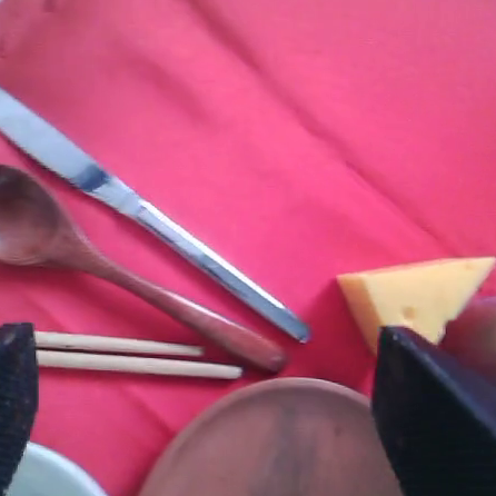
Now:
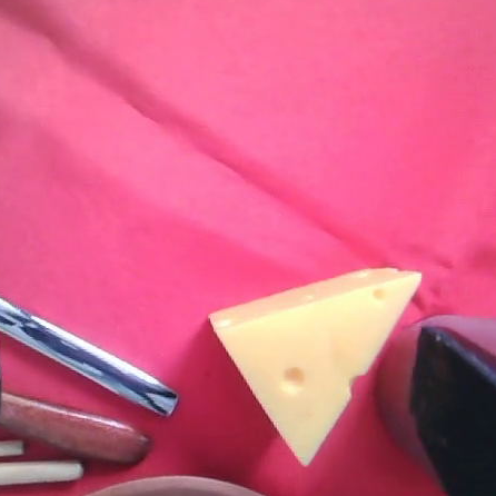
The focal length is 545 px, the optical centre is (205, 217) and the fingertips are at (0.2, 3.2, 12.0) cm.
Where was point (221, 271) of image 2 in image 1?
[346, 247]
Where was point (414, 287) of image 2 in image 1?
[490, 265]
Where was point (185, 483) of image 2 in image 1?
[316, 384]
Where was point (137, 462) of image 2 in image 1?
[278, 372]
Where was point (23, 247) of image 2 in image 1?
[216, 207]
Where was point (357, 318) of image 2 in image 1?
[453, 281]
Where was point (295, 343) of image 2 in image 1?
[410, 291]
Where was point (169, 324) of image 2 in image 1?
[307, 278]
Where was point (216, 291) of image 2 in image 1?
[342, 261]
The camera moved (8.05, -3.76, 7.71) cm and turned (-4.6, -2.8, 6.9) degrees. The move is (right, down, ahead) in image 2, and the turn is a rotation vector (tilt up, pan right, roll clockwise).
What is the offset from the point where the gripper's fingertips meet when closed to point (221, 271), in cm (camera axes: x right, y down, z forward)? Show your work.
Match in image 1: (346, 247)
Lens distortion: small
Corrected for the turn = (346, 247) rotated by (4.6, 2.8, -6.9) degrees = (375, 184)
Disparity in x = 375 − 221 = 154 px
Pixels from centre = 375 − 205 = 170 px
Depth = (focal length × move right − pixels from centre × move ahead) / disparity = (545 × 8.05 − 170 × 7.71) / 154 = (4387.25 − 1310.7) / 154 = 3076.55 / 154 = 20.0 cm
Right of the camera = (x − centre x) × depth / focal length = (221 − 205) × 20.0 / 545 = 0.6 cm
Down from the camera = (y − centre y) × depth / focal length = (271 − 217) × 20.0 / 545 = 2.0 cm
Offset = (right, down, depth) − fingertips = (0.6, 2.0, 20.0) − (0.2, 3.2, 12.0) = (0.4, -1.2, 8.0) cm
Would the fingertips close on that exact spot? no
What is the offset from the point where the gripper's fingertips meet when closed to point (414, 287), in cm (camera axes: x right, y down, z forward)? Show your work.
Match in image 1: (490, 265)
Lens distortion: small
Corrected for the turn = (490, 265) rotated by (4.6, 2.8, -6.9) degrees = (526, 185)
Disparity in x = 526 − 414 = 112 px
Pixels from centre = 526 − 205 = 321 px
Depth = (focal length × move right − pixels from centre × move ahead) / disparity = (545 × 8.05 − 321 × 7.71) / 112 = (4387.25 − 2474.91) / 112 = 1912.34 / 112 = 17.1 cm
Right of the camera = (x − centre x) × depth / focal length = (414 − 205) × 17.1 / 545 = 6.6 cm
Down from the camera = (y − centre y) × depth / focal length = (287 − 217) × 17.1 / 545 = 2.2 cm
Offset = (right, down, depth) − fingertips = (6.6, 2.2, 17.1) − (0.2, 3.2, 12.0) = (6.4, -1.0, 5.1) cm
Would the fingertips close on that exact spot? no
